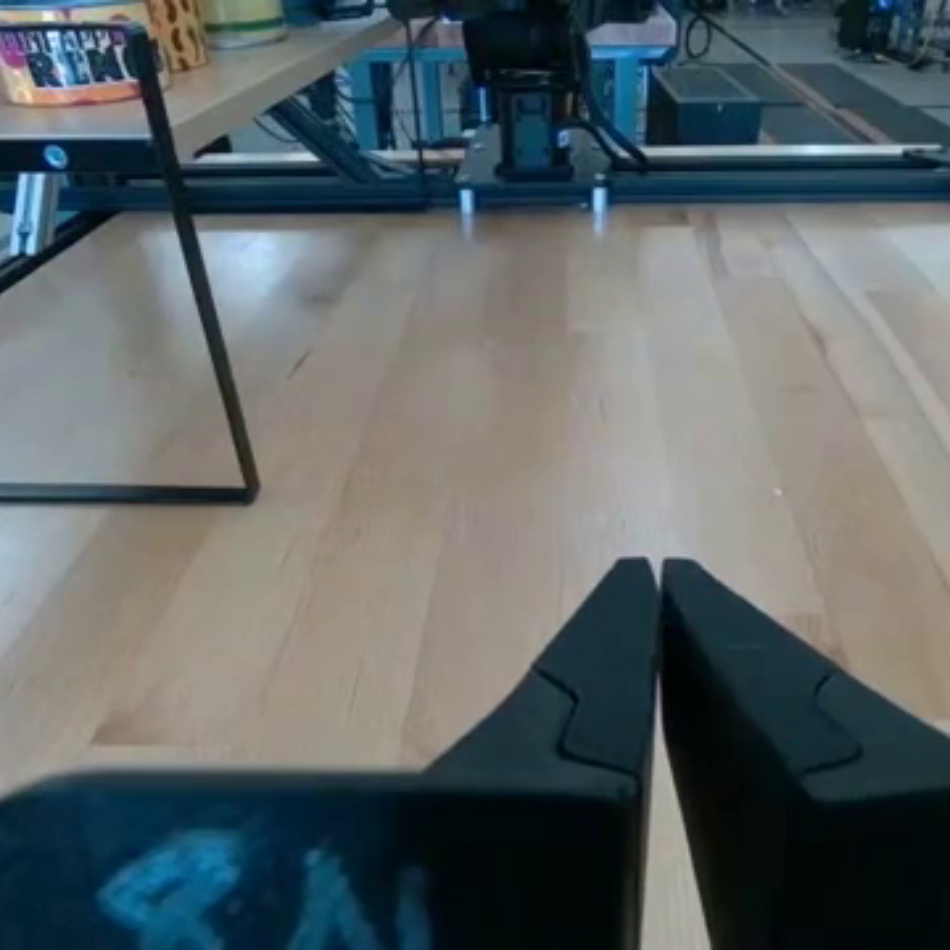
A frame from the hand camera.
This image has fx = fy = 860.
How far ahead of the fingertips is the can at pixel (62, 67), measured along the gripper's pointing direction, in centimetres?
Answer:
approximately 25.2cm
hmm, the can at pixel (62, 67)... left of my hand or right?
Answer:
left
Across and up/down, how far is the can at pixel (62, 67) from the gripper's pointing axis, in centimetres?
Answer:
left 20.2cm and up 8.4cm
